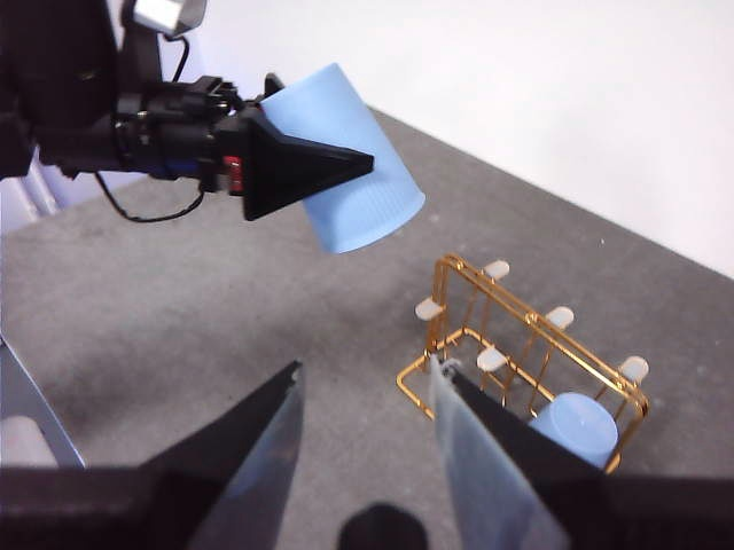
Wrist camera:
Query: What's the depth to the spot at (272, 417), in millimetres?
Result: 96
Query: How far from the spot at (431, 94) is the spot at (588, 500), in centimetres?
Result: 98.6
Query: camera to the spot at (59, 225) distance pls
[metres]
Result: 0.804
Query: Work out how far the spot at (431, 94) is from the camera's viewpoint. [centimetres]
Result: 97.4
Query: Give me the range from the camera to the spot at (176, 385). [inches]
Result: 23.7
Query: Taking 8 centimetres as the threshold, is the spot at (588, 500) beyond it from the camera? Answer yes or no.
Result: No.
